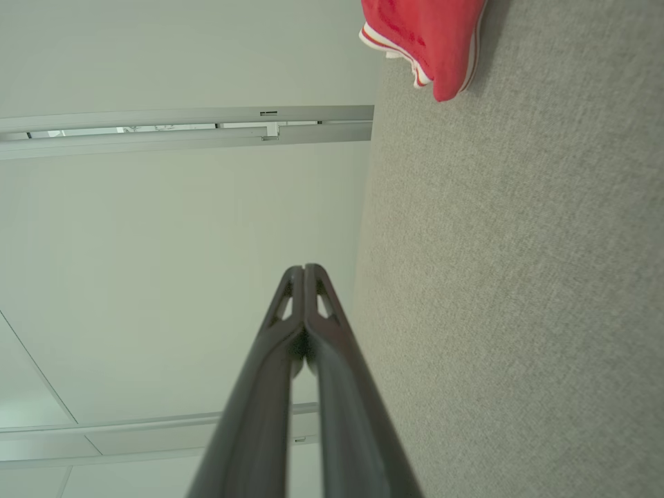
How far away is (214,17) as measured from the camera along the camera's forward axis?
57.4 centimetres

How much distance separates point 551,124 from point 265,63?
0.603m

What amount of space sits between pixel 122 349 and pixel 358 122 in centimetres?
84.5

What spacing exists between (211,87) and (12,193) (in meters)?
0.474

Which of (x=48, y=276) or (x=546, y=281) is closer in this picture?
(x=546, y=281)

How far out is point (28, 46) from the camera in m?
0.533

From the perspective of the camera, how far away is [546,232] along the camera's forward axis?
0.585ft

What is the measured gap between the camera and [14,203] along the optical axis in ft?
2.088

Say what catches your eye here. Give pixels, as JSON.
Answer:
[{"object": "garment", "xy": [424, 42]}]

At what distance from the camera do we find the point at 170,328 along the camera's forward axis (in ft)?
2.877

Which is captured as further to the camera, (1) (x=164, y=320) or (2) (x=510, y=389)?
(1) (x=164, y=320)

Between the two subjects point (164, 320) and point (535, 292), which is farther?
point (164, 320)

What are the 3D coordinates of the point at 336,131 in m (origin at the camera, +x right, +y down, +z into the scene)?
(0.007, -0.245, 0.721)

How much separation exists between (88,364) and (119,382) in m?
0.107

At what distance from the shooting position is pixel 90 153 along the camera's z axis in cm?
63.1

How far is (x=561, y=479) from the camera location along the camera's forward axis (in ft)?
0.579

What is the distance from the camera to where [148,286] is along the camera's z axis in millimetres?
801

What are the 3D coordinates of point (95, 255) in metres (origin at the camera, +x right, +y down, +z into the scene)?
(-0.549, 0.015, 0.732)
